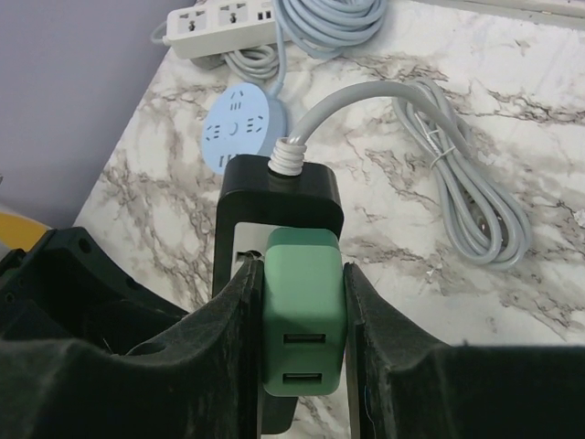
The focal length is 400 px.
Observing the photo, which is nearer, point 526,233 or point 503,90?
point 526,233

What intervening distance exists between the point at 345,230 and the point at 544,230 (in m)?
0.17

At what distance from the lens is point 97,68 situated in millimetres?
614

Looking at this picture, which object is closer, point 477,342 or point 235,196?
point 235,196

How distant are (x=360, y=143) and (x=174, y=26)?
0.27 m

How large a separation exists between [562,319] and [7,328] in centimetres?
32.4

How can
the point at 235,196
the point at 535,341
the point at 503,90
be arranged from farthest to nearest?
the point at 503,90, the point at 535,341, the point at 235,196

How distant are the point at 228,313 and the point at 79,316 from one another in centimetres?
14.6

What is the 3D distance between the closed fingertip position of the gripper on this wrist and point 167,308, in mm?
110

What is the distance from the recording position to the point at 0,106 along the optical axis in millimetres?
557

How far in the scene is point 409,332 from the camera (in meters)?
0.08

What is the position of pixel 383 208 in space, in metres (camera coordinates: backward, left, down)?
(-0.366, -0.086, -0.011)

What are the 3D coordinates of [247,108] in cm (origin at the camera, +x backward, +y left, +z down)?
(-44.4, 4.9, -12.3)

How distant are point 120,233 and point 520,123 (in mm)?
511

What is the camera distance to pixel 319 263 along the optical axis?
0.13 metres

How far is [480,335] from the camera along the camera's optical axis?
29.7 cm

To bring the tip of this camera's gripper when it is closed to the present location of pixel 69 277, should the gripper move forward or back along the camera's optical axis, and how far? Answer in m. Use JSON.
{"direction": "forward", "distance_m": 0.052}

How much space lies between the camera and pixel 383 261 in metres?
0.35

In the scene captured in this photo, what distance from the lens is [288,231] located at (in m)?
0.15

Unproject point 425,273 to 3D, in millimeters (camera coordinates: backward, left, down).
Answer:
(-331, -114, 46)

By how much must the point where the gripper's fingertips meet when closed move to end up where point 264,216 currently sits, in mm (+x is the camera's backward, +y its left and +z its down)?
(-2, 16, -21)

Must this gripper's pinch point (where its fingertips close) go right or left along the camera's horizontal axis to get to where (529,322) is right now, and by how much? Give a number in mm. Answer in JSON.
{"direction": "right", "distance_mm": 171}

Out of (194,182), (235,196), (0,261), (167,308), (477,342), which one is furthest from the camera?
(194,182)

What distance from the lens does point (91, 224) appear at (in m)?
0.62

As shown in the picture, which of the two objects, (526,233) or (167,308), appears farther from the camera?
(526,233)

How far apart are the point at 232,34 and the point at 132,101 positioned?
0.28 metres

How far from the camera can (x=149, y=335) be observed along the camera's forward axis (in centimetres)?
21.5
